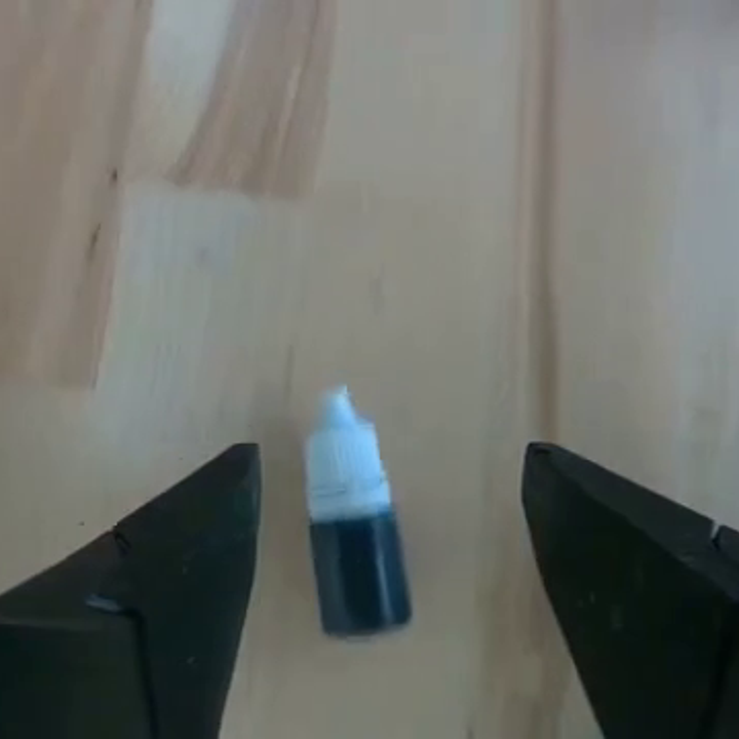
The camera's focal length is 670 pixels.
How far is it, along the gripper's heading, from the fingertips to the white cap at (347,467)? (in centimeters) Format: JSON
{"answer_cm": 2.0}
